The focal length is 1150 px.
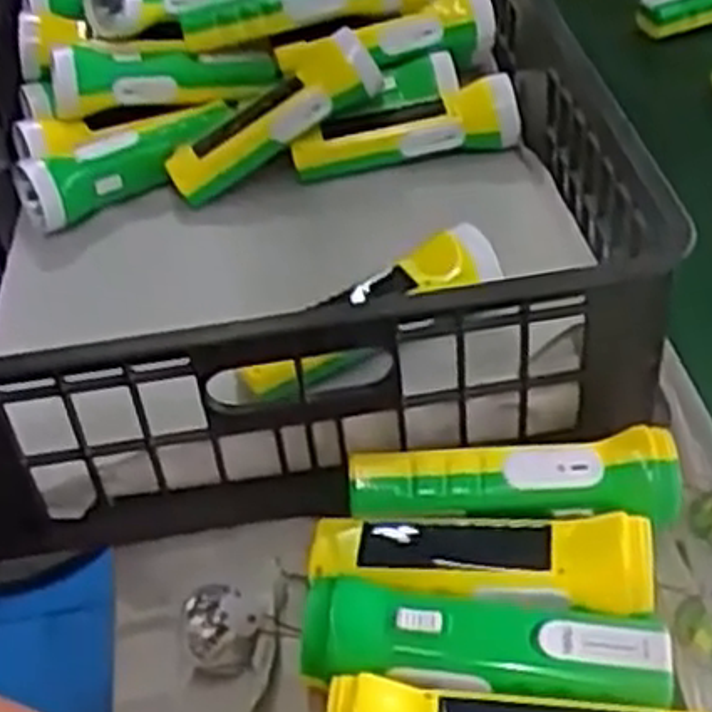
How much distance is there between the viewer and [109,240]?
81.8cm

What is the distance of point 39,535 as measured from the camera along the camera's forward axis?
0.600m

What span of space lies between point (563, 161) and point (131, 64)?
0.325 metres

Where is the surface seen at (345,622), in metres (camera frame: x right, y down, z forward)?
(-0.005, 0.120, 0.516)

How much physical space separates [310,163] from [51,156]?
184mm

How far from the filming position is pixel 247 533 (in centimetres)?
60.7

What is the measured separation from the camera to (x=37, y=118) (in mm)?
842

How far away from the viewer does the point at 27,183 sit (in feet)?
2.619

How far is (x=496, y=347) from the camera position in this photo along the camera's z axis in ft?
2.312

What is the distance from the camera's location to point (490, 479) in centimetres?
57.7

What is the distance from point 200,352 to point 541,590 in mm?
194

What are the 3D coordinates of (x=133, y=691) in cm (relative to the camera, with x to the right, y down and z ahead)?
(-10.6, 16.0, 55.0)

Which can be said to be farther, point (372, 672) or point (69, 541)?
point (69, 541)

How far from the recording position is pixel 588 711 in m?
0.494

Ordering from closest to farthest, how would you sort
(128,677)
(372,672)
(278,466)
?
1. (372,672)
2. (128,677)
3. (278,466)

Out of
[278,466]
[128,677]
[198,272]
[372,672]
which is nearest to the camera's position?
[372,672]

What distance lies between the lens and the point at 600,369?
59.5cm

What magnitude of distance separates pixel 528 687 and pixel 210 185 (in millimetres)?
457

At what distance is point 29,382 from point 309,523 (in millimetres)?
160

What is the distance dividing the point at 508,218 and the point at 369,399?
11.75 inches

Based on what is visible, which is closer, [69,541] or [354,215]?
[69,541]

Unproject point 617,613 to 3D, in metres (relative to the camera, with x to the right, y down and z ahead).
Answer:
(0.120, 0.119, 0.529)

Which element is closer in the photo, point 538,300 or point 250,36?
point 538,300
